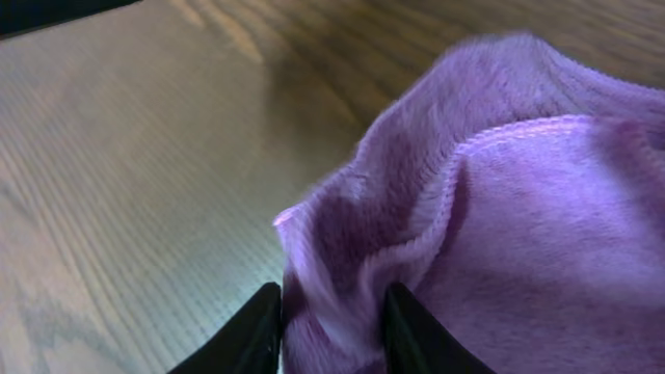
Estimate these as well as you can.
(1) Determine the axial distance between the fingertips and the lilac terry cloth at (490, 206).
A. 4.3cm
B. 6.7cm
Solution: A. 4.3cm
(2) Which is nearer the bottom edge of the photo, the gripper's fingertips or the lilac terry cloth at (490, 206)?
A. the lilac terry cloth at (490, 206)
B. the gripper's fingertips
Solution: B. the gripper's fingertips
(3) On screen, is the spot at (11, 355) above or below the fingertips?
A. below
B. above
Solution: A. below
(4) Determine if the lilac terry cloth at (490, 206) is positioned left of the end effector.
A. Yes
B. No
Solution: B. No
